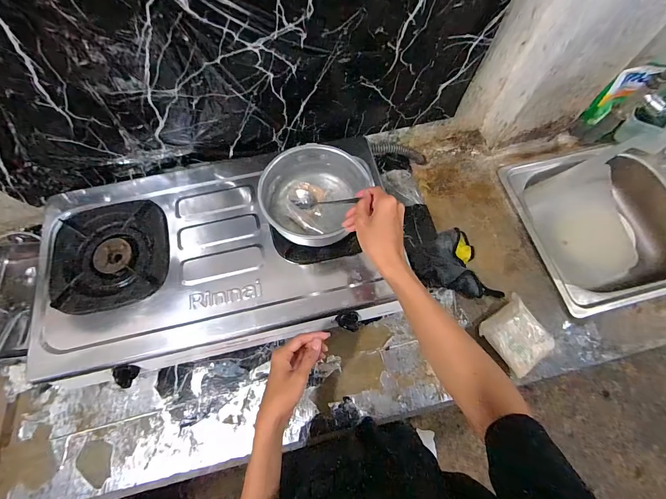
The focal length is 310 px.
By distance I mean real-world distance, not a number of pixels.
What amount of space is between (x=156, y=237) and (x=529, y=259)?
2.646 ft

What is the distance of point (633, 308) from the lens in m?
0.66

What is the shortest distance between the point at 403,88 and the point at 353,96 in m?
0.11

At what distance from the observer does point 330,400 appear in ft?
2.02

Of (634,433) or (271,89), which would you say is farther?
(634,433)

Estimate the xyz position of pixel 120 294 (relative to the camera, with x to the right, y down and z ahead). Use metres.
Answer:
(-0.398, 0.084, 0.586)

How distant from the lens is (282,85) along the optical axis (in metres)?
0.57

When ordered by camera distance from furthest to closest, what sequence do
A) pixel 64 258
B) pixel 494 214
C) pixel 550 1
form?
pixel 494 214 → pixel 64 258 → pixel 550 1

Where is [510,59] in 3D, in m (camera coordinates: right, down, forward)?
(0.365, -0.391, 0.642)

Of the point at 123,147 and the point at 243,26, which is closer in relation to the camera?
the point at 243,26

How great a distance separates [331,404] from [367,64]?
647 millimetres

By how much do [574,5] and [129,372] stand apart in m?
0.99

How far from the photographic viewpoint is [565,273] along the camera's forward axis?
0.72m

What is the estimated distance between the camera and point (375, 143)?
76.6 centimetres

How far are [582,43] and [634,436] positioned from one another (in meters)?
1.41

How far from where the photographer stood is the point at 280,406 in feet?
1.44

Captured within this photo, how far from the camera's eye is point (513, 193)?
0.77m

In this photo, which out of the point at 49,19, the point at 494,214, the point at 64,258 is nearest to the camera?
the point at 49,19

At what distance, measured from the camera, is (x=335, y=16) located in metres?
0.48

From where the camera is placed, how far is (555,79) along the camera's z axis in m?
0.61

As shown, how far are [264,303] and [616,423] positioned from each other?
146.4 centimetres

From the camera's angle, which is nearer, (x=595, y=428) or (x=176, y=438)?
(x=176, y=438)

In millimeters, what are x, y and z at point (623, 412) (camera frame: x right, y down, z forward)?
(1105, 619, 1191)
